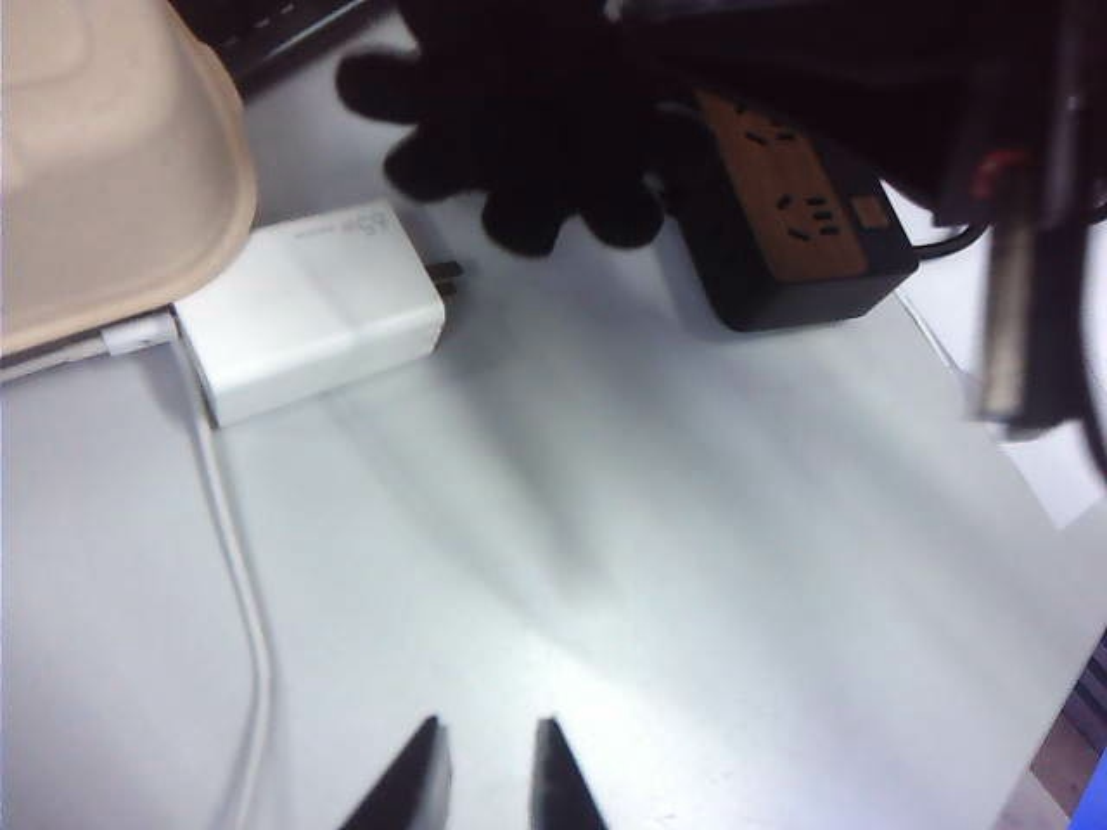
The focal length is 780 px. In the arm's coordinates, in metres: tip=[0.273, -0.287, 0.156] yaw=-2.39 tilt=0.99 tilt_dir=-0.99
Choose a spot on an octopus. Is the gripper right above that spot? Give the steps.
Octopus: pixel (519, 139)
Where the gripper would land: (399, 772)
Error right in the picture ≈ 0.006 m
Error up in the picture ≈ 0.147 m
Picture right, in the arm's axes = (cos(yaw), sin(yaw)) = (cos(-2.39), sin(-2.39)) = (-0.731, -0.683)
Picture up, in the arm's axes = (-sin(yaw), cos(yaw)) = (0.683, -0.731)
Move = error right × picture right + error up × picture up = 0.006 × (-0.731, -0.683) + 0.147 × (0.683, -0.731) = (0.096, -0.112) m
New position = tip + move = (0.273, -0.287) + (0.096, -0.112) = (0.369, -0.399) m
Length of the move = √(0.096² + (-0.112)²) = 0.148 m
Lined up (within 0.02 m)? 0.148 ≥ 0.02, so no
